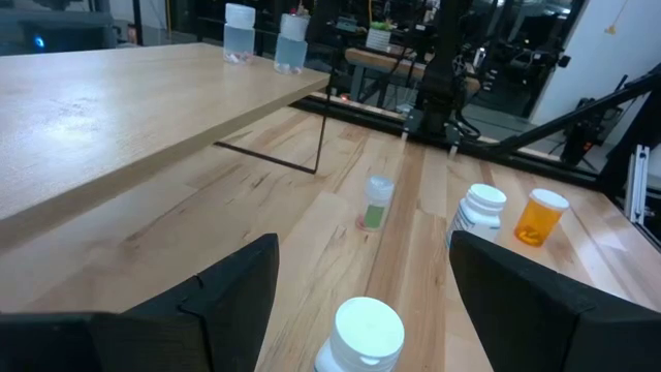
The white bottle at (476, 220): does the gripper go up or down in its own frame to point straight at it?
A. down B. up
A
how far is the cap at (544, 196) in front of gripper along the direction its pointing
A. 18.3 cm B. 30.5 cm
B
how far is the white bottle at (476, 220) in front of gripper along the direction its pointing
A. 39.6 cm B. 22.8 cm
B
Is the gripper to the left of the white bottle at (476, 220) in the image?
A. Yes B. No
A
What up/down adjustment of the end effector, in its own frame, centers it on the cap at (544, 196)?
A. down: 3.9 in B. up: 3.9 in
A
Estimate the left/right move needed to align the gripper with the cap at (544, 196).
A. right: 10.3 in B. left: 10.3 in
A
